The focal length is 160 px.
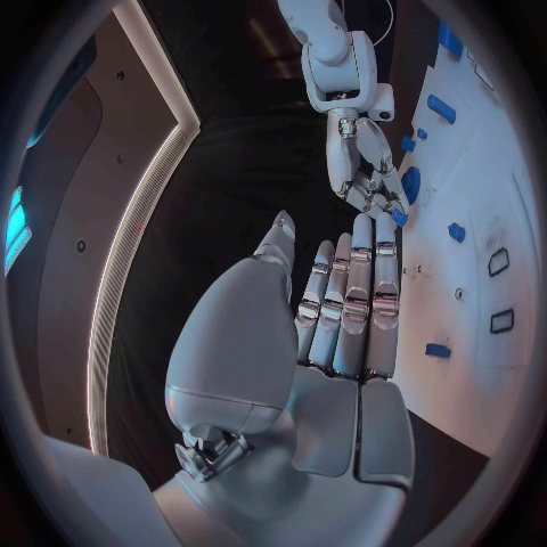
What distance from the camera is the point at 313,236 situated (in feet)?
2.052

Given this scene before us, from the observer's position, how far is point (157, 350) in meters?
0.639

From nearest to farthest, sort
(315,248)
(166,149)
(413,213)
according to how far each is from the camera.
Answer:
(413,213)
(315,248)
(166,149)

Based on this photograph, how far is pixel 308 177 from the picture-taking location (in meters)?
0.686

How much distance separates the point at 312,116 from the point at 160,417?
1661 mm

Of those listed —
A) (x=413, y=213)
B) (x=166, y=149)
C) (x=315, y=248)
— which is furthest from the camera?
(x=166, y=149)

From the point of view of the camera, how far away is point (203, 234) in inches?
28.40

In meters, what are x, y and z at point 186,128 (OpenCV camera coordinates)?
(-0.706, -0.911, 0.880)

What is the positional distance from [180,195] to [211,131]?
47.6 cm

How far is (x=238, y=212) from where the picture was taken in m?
0.711

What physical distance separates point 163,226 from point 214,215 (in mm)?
390

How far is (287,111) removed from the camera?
0.808m

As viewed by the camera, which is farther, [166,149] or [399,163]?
[166,149]

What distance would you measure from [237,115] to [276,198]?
74.4 cm

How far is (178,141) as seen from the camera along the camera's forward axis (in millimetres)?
865

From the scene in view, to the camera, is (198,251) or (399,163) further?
(198,251)

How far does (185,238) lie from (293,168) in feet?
2.091

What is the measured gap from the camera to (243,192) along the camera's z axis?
73.1 cm

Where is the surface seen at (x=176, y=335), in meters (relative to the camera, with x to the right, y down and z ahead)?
(-0.488, 0.240, 0.636)

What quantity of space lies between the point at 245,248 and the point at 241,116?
0.853 metres

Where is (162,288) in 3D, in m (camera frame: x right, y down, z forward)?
(-0.618, 0.065, 0.703)

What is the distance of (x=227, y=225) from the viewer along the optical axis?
0.707 metres
